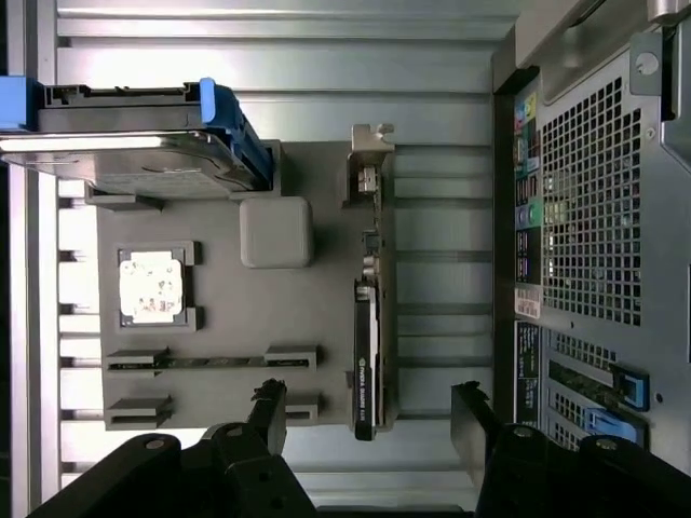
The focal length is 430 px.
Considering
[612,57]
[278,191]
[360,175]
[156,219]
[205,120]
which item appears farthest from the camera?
[156,219]

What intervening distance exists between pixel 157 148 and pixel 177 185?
0.083 meters

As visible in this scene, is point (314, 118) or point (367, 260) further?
point (314, 118)

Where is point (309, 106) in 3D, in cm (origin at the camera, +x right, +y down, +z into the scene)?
(-2.7, -11.9, 32.1)

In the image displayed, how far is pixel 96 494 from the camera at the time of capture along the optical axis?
76mm

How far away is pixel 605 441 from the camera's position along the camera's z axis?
0.314 feet

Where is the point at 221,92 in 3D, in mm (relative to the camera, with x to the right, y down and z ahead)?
(-46, -64, 157)

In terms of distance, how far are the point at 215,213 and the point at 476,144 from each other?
20.3cm

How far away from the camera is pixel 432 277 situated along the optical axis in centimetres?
32.3

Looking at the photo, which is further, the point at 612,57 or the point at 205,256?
the point at 205,256

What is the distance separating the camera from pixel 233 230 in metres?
0.317

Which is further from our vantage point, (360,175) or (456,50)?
(456,50)

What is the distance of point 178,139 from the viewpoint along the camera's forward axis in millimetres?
168

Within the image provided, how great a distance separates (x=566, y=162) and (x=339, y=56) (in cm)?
18.2

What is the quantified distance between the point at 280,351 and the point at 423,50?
248mm

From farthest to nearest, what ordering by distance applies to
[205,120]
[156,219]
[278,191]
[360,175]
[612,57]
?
[156,219] → [278,191] → [360,175] → [612,57] → [205,120]

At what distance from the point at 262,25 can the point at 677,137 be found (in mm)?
280

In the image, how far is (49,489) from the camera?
12.79 inches

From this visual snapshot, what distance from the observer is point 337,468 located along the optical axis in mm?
327

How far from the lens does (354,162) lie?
0.221m

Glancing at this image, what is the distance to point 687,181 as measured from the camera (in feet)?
0.502

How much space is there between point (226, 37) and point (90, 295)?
0.731 feet

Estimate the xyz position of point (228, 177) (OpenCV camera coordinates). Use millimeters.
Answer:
(-64, -48, 235)
